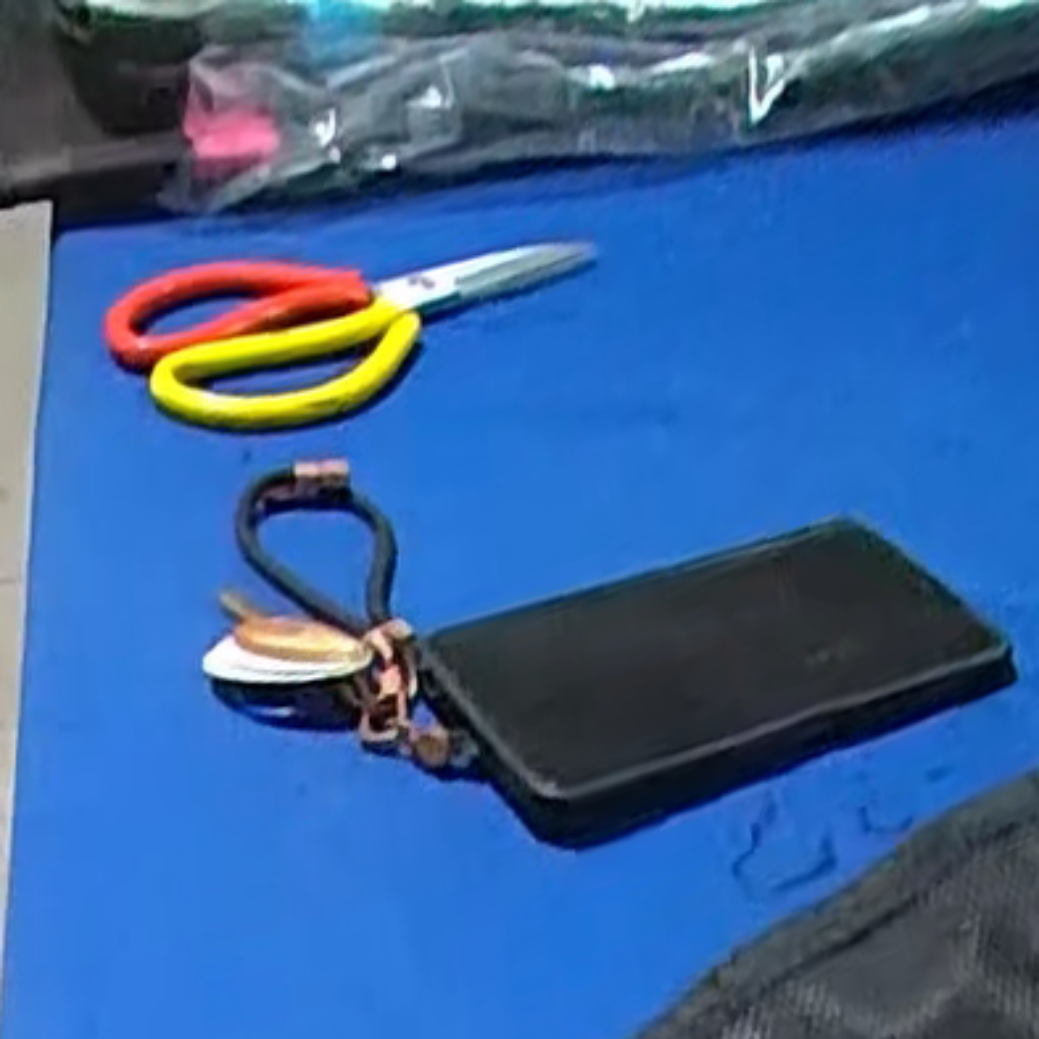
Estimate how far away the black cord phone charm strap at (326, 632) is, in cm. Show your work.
Edges: (325, 458), (428, 770)
Real size across the view ≈ 9.9 cm
Size in pixels = √((428 − 325)² + (770 − 458)²) = 329 px
Focal length ≈ 1770 px
Distance from the camera = focal length × real size ÷ size in pixels = 1770 × 9.9 ÷ 329 = 53.3 cm
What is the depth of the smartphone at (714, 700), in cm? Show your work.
Edges: (479, 769), (994, 629)
Real size across the view ≈ 15.2 cm
Size in pixels = √((994 − 479)² + (769 − 629)²) = 534 px
Distance from the camera = focal length × real size ÷ size in pixels = 1770 × 15.2 ÷ 534 = 50.4 cm
